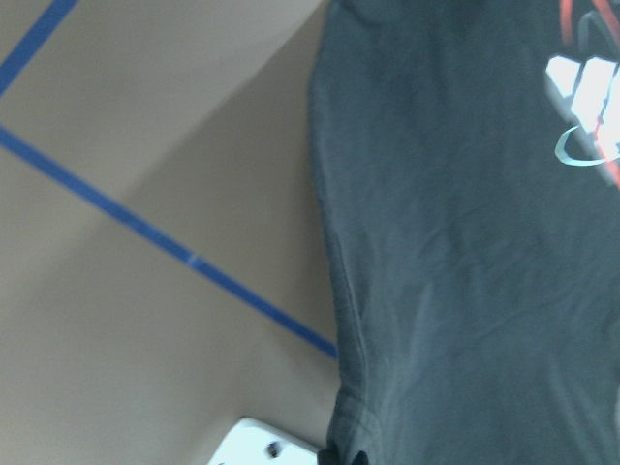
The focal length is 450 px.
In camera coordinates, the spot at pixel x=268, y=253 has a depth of 33.5 centimeters.
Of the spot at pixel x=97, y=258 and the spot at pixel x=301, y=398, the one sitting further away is the spot at pixel x=301, y=398.
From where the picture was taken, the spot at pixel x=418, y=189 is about 33.2 centimeters away.
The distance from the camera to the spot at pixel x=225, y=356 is 34.0 centimeters.
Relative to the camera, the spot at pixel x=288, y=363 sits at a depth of 35.8 centimeters.
